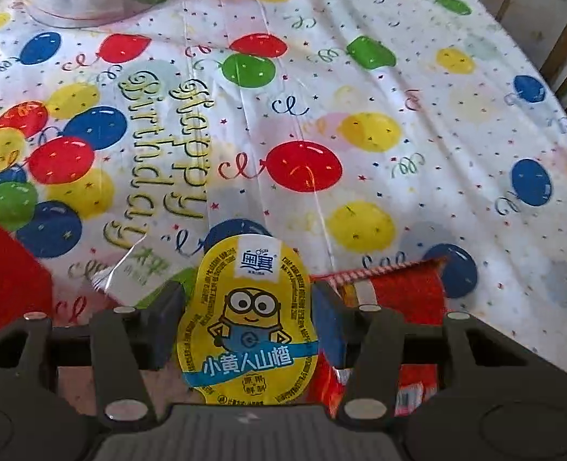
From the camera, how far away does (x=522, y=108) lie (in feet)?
1.111

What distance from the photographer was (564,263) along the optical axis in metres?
0.271

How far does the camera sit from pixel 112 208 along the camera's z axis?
248 mm

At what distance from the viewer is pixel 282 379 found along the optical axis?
13.9cm

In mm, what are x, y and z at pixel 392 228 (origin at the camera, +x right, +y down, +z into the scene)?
(73, -1, 265)

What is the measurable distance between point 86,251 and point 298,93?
0.195m

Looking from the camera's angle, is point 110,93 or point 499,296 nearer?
point 499,296

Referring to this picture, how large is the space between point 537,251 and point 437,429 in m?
0.278

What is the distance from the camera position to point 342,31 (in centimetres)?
35.0

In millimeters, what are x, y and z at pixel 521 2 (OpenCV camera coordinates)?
(529, -469, 667)

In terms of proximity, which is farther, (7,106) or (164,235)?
(7,106)

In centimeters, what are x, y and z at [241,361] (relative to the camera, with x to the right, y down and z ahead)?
(-1.4, 4.6, 13.9)

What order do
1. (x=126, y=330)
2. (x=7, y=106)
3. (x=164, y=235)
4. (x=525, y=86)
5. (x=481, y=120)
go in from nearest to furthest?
1. (x=126, y=330)
2. (x=164, y=235)
3. (x=7, y=106)
4. (x=481, y=120)
5. (x=525, y=86)

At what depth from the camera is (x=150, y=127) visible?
27.9cm

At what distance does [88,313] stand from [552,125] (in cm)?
42.9

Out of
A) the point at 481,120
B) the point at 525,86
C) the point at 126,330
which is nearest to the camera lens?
the point at 126,330

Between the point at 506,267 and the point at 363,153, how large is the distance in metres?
0.136

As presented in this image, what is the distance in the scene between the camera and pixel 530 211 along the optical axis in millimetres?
287

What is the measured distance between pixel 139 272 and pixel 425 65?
306 mm

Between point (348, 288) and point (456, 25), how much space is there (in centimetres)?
34.8

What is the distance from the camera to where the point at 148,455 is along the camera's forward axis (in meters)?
0.050

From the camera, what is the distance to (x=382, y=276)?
0.710 feet

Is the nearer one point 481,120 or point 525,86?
point 481,120
